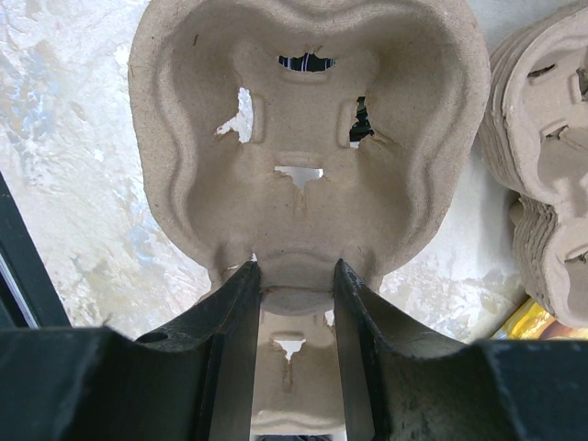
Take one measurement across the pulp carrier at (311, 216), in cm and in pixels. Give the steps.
True size ≈ 9.9 cm
Edge pixels: (154, 216), (443, 216)
Size in pixels = 443 − 154 = 289 px
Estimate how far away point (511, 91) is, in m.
0.191
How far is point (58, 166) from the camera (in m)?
0.259
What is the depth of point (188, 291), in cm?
30.4
